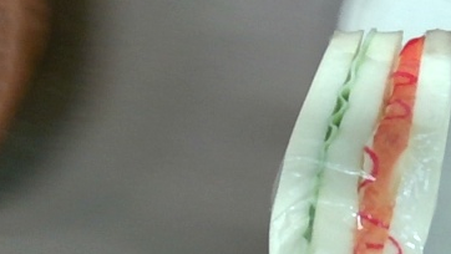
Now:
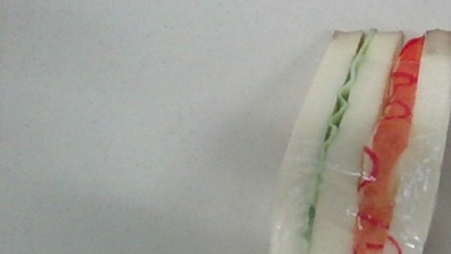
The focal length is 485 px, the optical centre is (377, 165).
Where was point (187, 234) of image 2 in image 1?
out of view
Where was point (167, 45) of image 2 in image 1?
out of view
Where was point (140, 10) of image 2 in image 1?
out of view
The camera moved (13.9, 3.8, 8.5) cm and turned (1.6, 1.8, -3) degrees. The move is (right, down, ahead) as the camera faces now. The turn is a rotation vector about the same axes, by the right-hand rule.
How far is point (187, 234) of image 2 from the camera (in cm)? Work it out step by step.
Match in image 1: out of view, so can't triangulate
Depth ≈ 21.7 cm
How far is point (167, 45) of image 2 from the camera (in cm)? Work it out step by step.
Match in image 1: out of view, so can't triangulate
Depth ≈ 19.7 cm
